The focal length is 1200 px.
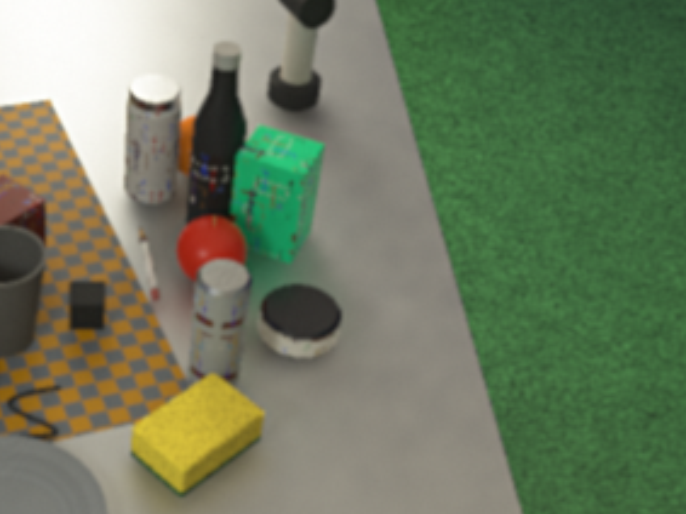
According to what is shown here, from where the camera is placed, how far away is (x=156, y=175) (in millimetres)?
1377

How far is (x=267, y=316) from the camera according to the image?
1.239 metres

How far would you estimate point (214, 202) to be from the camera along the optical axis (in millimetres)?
1345

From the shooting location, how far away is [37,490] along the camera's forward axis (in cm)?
106.1

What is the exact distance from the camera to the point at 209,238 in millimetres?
1271

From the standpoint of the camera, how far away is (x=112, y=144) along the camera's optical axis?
4.890 feet

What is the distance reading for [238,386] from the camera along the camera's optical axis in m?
1.205

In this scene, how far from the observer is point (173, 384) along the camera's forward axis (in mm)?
1193

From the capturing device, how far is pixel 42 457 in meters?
1.078

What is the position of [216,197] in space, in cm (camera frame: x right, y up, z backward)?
(-14.1, 6.6, -134.1)
